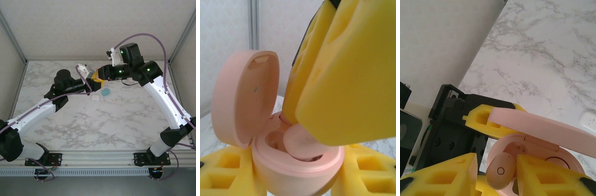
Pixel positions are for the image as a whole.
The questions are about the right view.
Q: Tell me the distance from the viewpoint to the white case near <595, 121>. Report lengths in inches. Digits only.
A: 14.5
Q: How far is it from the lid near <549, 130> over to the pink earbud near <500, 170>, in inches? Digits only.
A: 1.4
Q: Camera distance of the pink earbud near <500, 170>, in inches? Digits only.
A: 3.4
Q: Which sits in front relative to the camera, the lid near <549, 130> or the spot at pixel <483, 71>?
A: lid near <549, 130>
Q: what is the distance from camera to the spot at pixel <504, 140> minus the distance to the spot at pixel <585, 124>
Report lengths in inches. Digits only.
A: -10.9
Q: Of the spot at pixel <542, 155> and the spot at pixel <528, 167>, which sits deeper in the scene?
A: spot at pixel <542, 155>
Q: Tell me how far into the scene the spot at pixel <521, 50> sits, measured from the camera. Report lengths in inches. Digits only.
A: 23.1
